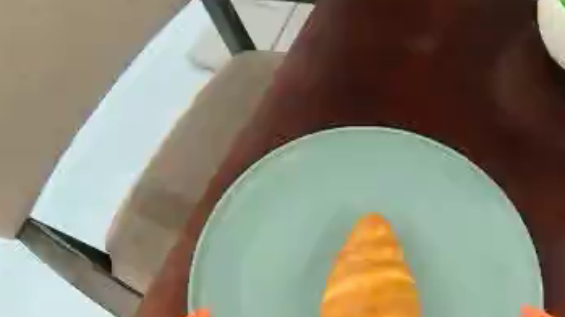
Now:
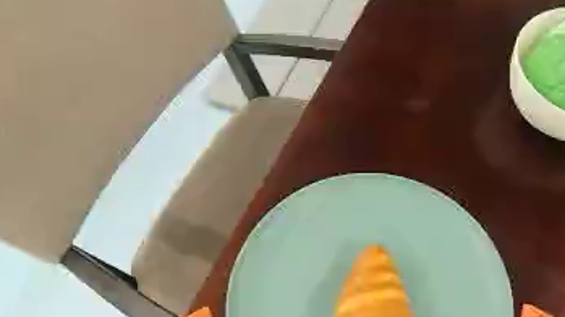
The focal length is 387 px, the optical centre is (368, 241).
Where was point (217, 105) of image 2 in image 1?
[201, 66]
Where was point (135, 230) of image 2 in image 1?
[117, 201]
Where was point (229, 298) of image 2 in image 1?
[193, 274]
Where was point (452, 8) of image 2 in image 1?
out of view
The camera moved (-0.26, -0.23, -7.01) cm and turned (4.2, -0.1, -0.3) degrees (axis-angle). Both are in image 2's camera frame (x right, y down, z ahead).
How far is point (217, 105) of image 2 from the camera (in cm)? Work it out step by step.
In image 1: (201, 66)
Lens distortion: small
With the camera's turn undone = (201, 66) rotated by (-4.2, 0.1, 0.3) degrees = (208, 98)
Shift in x = 208 - 217 = -9 px, too small to triangulate
Depth by eye ≈ 139.5 cm
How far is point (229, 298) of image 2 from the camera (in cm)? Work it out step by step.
In image 1: (193, 274)
Lens distortion: small
With the camera's turn undone = (193, 274) rotated by (-4.2, 0.1, 0.3) degrees = (192, 302)
Shift in x = 192 - 229 = -37 px
Pixels from centre = 192 - 368 = -176 px
Depth = (focal length · move right - pixels from centre · move ahead) / shift = (387 · (-0.26) - (-176) · (-7.01)) / (-37) = (-100.62 - 1233.76) / (-37) = -1334.38 / (-37) = 36.1 cm
